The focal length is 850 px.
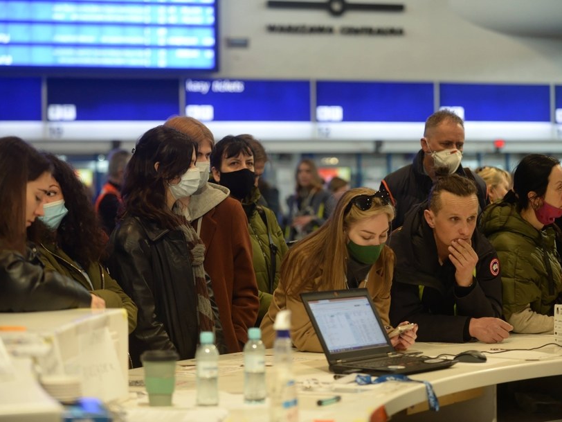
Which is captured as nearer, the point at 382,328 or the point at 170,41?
the point at 382,328

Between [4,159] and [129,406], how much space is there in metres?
0.83

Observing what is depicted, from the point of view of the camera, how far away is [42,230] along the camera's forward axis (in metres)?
3.03

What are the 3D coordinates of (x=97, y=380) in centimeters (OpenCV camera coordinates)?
(-48, 44, 223)

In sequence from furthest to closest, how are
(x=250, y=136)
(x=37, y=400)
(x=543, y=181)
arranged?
(x=250, y=136)
(x=543, y=181)
(x=37, y=400)

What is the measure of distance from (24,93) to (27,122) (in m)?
0.25

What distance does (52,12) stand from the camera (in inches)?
275

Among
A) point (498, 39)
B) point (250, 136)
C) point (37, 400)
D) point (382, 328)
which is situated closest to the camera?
point (37, 400)

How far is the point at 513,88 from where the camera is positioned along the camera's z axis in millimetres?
8125

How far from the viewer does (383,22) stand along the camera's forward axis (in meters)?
8.04

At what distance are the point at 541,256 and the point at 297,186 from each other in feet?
11.4

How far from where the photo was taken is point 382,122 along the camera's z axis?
7866 millimetres

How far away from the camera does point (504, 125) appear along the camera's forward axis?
811 cm

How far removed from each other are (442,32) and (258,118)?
2071 mm

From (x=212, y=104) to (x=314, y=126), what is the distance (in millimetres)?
958

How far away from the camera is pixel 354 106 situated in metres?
7.82

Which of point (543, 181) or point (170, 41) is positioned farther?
point (170, 41)

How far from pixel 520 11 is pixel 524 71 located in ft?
1.90

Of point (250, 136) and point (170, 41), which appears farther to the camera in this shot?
point (170, 41)

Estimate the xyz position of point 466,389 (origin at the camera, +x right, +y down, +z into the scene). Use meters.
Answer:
(0.62, 0.60, 2.84)

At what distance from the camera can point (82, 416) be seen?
5.74 feet

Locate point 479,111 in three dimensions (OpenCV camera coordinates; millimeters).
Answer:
(1901, -946, 8067)

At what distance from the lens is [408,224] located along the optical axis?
3748 mm
